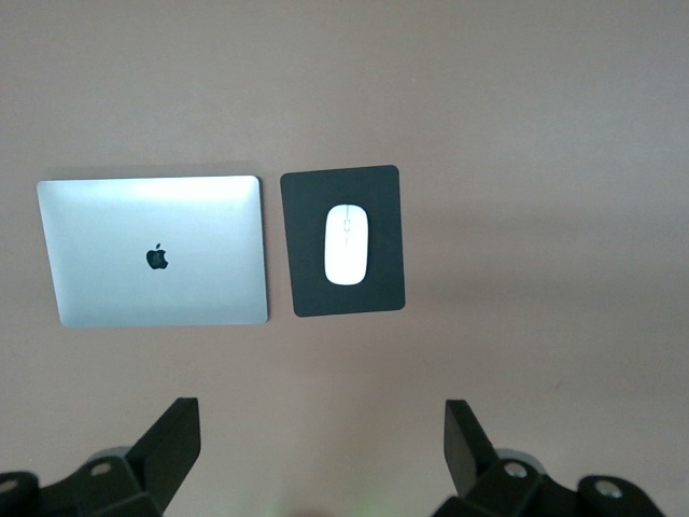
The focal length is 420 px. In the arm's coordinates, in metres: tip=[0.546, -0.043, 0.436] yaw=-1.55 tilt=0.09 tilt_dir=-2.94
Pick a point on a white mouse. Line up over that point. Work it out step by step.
White mouse: pixel (346, 255)
Spot straight below the gripper: (335, 255)
Gap right in the image ~ 0.014 m
Gap up in the image ~ 0.000 m
Image right, in the arm's axes = (cos(yaw), sin(yaw)) = (cos(-1.55), sin(-1.55)) = (0.021, -1.000)
Image up, in the arm's axes = (-sin(yaw), cos(yaw)) = (1.000, 0.021)
Move = gap right * image right + gap up * image up = 0.014 * (0.021, -1.000) + 0.000 * (1.000, 0.021) = (0.000, -0.014) m
Target = tip + move = (0.546, -0.043) + (0.000, -0.014) = (0.546, -0.057) m
Length of the move = sqrt(0.000**2 + (-0.014)**2) = 0.014 m
Lined up before moving (within 0.02 m)? 0.014 < 0.02, so yes
